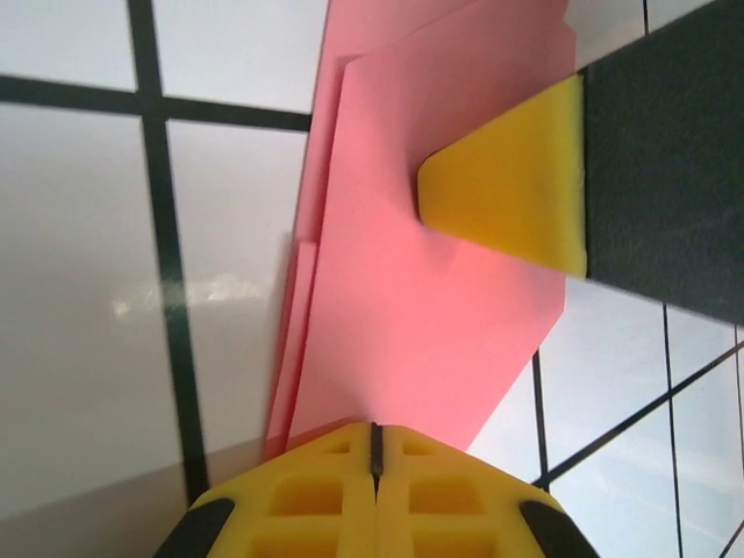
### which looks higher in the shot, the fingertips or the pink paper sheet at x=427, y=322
The pink paper sheet at x=427, y=322 is higher in the shot.

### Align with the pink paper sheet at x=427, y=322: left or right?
Right!

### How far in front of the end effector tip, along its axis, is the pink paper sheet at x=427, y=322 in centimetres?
2.5 cm forward.

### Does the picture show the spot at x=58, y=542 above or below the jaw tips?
In the picture, the spot at x=58, y=542 is below the jaw tips.

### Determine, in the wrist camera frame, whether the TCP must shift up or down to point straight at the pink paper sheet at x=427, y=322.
Move the hand up.

